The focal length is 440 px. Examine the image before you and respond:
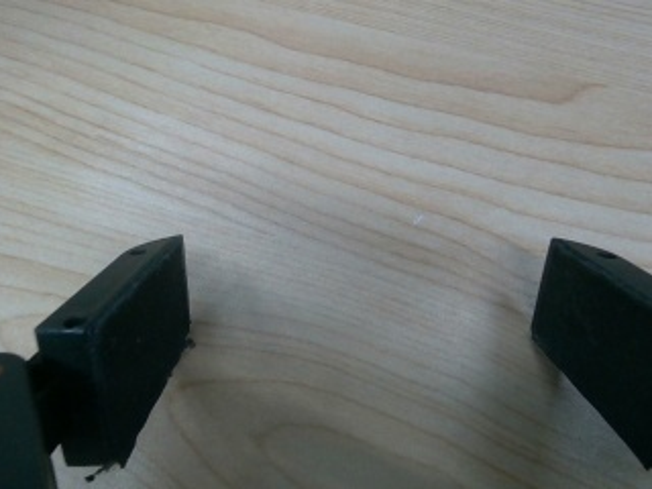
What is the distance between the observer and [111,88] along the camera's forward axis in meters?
0.140

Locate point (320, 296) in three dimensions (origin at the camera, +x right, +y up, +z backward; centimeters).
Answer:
(-0.1, -1.3, -10.9)

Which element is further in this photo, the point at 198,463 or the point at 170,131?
the point at 170,131

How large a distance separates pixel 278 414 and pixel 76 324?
51 millimetres

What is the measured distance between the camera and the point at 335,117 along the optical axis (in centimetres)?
13.5

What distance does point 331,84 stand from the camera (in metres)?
0.142

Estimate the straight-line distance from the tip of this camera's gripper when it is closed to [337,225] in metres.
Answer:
0.013

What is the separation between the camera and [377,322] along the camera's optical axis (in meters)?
0.106

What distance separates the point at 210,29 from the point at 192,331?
0.108 m

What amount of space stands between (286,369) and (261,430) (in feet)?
0.045

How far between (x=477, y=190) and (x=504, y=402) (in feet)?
0.185

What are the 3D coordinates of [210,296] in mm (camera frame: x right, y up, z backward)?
(-28, -13, -109)

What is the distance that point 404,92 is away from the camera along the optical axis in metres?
0.141

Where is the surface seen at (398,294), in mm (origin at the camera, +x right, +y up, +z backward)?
(18, -12, -109)

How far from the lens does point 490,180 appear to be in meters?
0.126

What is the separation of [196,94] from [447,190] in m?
0.083

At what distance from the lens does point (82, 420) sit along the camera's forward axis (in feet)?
0.205

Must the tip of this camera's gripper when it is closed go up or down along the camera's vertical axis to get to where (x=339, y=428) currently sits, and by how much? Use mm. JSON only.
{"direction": "down", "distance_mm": 33}

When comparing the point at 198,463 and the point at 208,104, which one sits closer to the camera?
the point at 198,463

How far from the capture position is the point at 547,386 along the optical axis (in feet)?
0.328

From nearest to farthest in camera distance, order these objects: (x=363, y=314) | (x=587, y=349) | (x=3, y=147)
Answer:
(x=587, y=349)
(x=363, y=314)
(x=3, y=147)

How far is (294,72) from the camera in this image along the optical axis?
0.472 feet

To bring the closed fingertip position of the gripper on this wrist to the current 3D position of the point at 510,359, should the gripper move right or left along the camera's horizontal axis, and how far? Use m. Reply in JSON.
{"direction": "right", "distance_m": 0.036}

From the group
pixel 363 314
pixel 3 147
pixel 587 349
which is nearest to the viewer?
pixel 587 349

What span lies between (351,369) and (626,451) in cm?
6.0

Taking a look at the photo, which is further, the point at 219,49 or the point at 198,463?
the point at 219,49

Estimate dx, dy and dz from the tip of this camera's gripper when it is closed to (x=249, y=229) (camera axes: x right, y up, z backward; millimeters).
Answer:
(-27, 10, -5)
